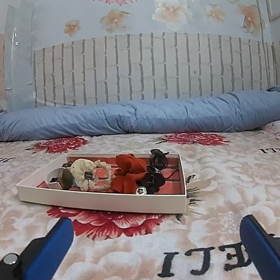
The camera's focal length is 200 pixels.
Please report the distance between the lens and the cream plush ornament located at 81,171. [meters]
Roughly 0.430 meters
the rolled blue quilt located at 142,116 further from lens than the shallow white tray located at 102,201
Yes
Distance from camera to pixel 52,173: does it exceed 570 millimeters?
No
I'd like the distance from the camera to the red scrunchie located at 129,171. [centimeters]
Roughly 36.6 centimeters
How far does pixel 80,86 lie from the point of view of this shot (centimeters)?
Roughly 136.8 centimeters
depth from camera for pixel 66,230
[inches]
Roughly 3.9 inches
